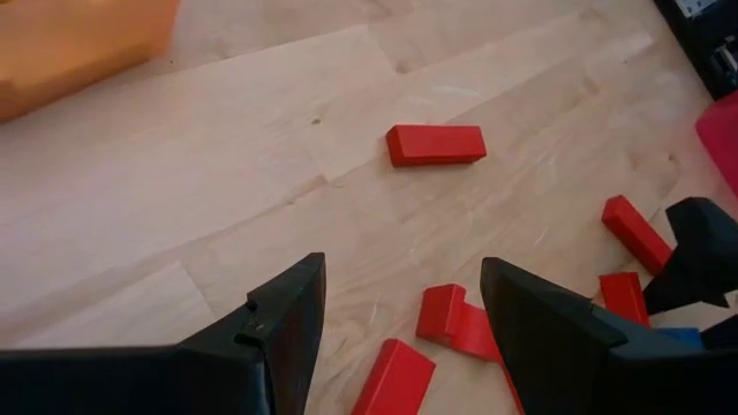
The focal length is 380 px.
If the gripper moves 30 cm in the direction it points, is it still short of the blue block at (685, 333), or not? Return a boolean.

False

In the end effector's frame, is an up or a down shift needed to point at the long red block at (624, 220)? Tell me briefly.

Go down.

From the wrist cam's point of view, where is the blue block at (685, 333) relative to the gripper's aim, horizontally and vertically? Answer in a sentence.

Lining up the fingers on the blue block at (685, 333) means moving them 25.6 cm right and 15.0 cm down.

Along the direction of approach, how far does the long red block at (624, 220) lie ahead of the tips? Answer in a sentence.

For the fingertips to be even with the long red block at (624, 220), the arm must advance 22.0 cm.

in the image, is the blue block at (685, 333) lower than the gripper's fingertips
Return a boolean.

True.

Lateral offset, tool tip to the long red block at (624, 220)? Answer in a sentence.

The left-right offset of the long red block at (624, 220) with respect to the end effector is 22.0 cm right.

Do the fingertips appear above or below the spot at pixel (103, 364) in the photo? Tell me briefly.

The fingertips appear above the spot at pixel (103, 364) in the photo.

